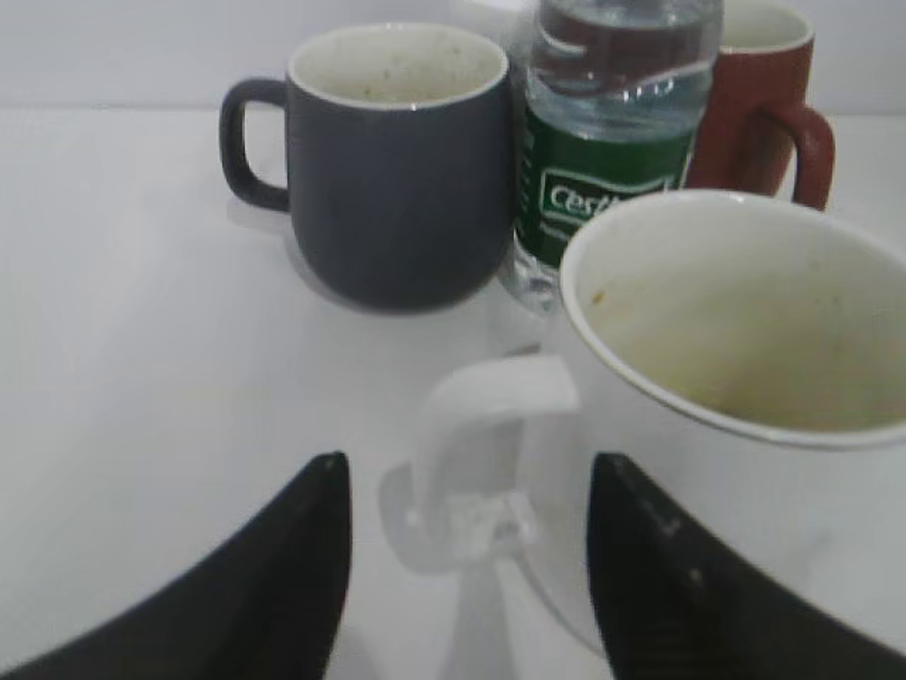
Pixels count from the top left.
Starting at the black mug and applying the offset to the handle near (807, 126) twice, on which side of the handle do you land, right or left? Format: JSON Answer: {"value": "right"}
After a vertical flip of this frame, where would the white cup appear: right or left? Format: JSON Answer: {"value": "right"}
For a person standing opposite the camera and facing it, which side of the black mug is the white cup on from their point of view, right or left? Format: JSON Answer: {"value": "left"}
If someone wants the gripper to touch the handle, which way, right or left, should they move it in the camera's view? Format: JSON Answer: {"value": "right"}
